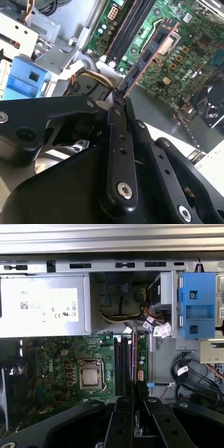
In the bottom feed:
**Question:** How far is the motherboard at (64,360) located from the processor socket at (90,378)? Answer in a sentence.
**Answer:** I get 67 mm.

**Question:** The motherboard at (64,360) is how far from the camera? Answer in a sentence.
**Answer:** I'd say 394 mm.

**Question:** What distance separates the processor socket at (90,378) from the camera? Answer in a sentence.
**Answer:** That's 390 mm.

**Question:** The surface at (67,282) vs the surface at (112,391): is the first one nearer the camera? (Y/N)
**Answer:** Y

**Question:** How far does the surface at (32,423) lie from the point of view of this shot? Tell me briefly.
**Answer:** Roughly 359 mm.

